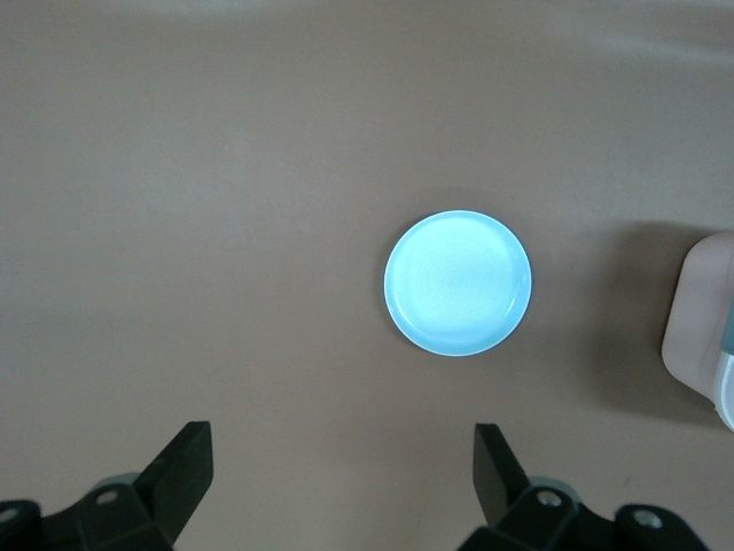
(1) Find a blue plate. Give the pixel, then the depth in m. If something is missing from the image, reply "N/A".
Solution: (459, 282), 0.57 m
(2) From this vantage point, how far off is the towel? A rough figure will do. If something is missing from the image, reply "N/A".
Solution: N/A
